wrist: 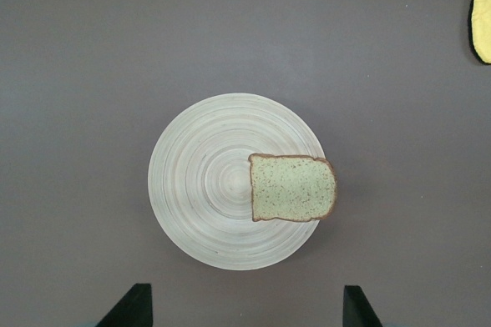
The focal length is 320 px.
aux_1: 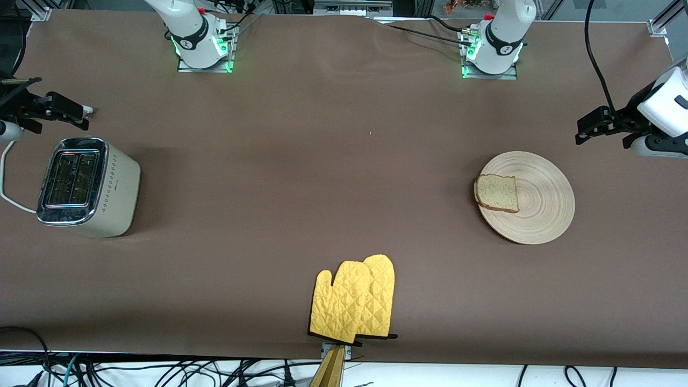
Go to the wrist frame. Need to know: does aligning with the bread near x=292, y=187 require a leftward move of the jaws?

Nope.

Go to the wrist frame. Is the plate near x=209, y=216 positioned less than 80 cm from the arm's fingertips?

Yep.

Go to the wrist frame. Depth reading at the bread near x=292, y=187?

Approximately 52.9 cm.

